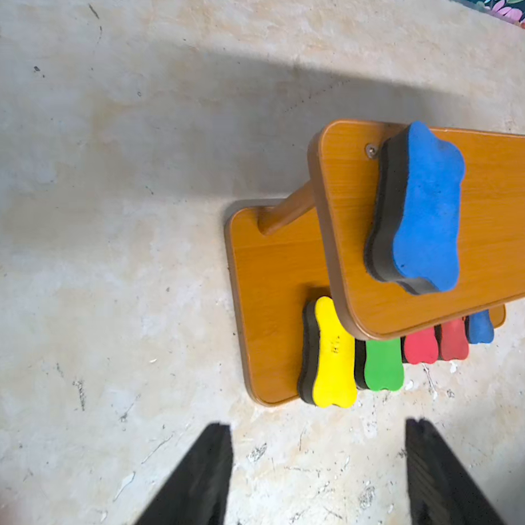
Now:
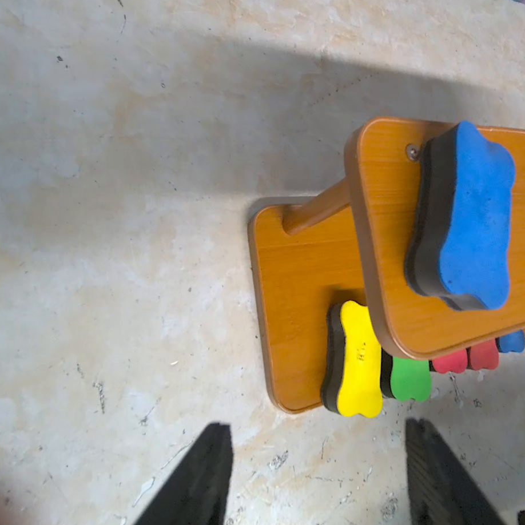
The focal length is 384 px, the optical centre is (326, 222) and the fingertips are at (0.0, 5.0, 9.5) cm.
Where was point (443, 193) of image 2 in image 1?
[397, 187]
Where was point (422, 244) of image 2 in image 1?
[379, 234]
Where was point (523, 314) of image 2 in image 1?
[478, 298]
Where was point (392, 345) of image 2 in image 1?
[354, 327]
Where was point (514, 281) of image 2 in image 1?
[468, 266]
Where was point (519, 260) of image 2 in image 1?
[474, 249]
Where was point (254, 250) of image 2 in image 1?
[231, 251]
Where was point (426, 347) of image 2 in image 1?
[386, 329]
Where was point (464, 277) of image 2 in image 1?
[415, 262]
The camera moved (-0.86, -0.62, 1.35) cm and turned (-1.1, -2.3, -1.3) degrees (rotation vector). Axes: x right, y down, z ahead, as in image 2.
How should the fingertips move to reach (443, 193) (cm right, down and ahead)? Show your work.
Same point in image 1: (397, 187)
Lens distortion: small
With the camera's turn undone = (397, 187) rotated by (1.1, 2.3, 1.3) degrees = (414, 181)
Shift in x = 414 − 443 = -29 px
Pixels from centre = 414 − 326 = 88 px
Depth = (focal length × move right − pixels from centre × move ahead) / shift = (384 × (-0.86) − 88 × 1.35) / (-29) = (-330.24 − 118.8) / (-29) = -449.04 / (-29) = 15.5 cm
Right of the camera = (x − centre x) × depth / focal length = (443 − 326) × 15.5 / 384 = 4.7 cm
Down from the camera = (y − centre y) × depth / focal length = (193 − 222) × 15.5 / 384 = -1.2 cm
From the fingertips = (right, down, depth) − fingertips = (4.7, -1.2, 15.5) − (0.0, 5.0, 9.5) = (4.7, -6.2, 6.0) cm
Between the fingers? no
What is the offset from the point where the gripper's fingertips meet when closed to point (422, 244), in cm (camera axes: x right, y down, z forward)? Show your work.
Same point in image 1: (379, 234)
Lens distortion: small
With the camera's turn undone = (379, 234) rotated by (1.1, 2.3, 1.3) degrees = (395, 228)
Shift in x = 395 − 422 = -27 px
Pixels from centre = 395 − 326 = 69 px
Depth = (focal length × move right − pixels from centre × move ahead) / shift = (384 × (-0.86) − 69 × 1.35) / (-27) = (-330.24 − 93.15) / (-27) = -423.39 / (-27) = 15.7 cm
Right of the camera = (x − centre x) × depth / focal length = (422 − 326) × 15.7 / 384 = 3.9 cm
Down from the camera = (y − centre y) × depth / focal length = (244 − 222) × 15.7 / 384 = 0.9 cm
From the fingertips = (right, down, depth) − fingertips = (3.9, 0.9, 15.7) − (0.0, 5.0, 9.5) = (3.9, -4.1, 6.2) cm
Between the fingers? no
